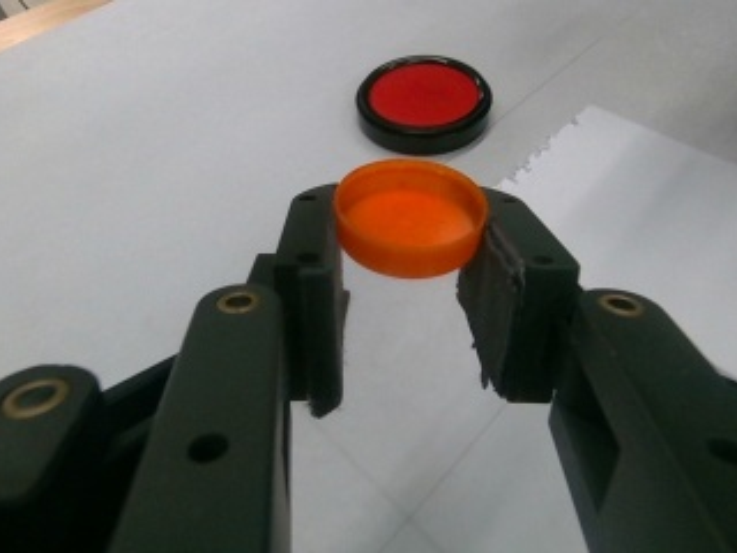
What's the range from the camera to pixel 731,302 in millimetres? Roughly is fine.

186mm.

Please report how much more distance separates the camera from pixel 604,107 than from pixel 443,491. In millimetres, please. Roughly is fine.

107mm.

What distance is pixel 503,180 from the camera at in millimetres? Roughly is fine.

230mm.

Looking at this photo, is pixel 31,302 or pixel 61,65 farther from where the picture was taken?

Pixel 61,65.

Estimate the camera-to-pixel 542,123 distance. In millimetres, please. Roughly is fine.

255mm.

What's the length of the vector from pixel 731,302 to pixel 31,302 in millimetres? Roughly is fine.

277mm.

